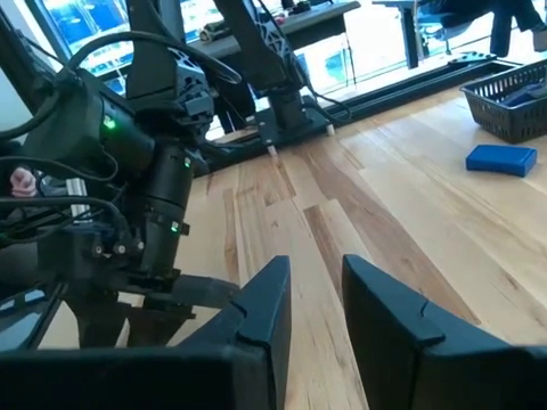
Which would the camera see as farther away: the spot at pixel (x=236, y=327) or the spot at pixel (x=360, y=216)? The more distant is the spot at pixel (x=360, y=216).
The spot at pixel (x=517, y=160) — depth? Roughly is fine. 15 inches, roughly.
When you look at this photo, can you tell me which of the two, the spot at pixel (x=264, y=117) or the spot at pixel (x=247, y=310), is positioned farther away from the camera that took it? The spot at pixel (x=264, y=117) is further.
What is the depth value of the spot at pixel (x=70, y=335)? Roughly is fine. 16 inches from the camera.
